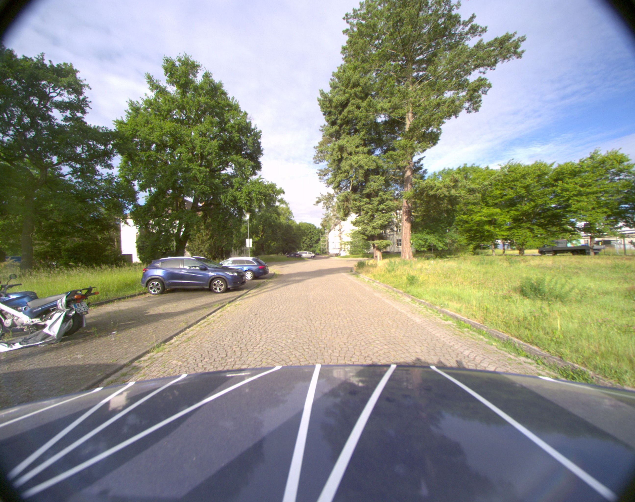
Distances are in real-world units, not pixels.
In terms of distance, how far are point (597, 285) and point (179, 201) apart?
41485mm

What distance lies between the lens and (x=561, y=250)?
32558mm

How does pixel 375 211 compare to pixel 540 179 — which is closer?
pixel 375 211

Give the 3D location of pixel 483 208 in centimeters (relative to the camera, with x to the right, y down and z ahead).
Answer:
(2050, -554, 2780)

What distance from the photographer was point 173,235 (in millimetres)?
25340

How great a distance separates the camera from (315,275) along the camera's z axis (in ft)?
52.7

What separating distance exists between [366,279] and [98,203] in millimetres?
21203

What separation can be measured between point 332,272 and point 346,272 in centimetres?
119

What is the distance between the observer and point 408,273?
444 inches

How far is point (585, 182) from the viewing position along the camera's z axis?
816 inches

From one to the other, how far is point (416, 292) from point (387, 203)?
47.2 feet

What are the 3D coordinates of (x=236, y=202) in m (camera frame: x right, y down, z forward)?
(-11.22, -6.93, 30.52)

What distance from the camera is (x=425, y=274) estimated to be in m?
10.8

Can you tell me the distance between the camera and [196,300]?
343 inches

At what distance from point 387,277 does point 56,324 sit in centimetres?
1140

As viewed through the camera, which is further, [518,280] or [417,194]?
[417,194]

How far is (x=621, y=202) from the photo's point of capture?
2015 cm

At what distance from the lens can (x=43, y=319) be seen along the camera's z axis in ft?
14.5

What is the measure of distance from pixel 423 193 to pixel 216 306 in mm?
16668

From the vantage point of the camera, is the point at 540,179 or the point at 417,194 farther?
the point at 540,179

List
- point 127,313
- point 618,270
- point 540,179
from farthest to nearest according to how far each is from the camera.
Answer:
point 540,179 > point 618,270 > point 127,313

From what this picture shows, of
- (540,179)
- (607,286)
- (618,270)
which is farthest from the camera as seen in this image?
(540,179)

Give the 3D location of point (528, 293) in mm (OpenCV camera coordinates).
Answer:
(5181, 996, 5513)
